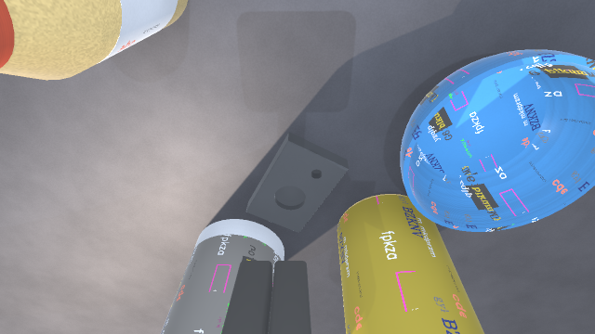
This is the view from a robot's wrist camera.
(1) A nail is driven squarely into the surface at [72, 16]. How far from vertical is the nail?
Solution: Approximately 64°.
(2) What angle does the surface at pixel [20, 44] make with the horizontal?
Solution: Approximately 64°.
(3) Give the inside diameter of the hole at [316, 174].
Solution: Approximately 0.7 cm.
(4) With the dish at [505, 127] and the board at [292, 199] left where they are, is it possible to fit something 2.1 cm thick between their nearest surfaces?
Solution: Yep.
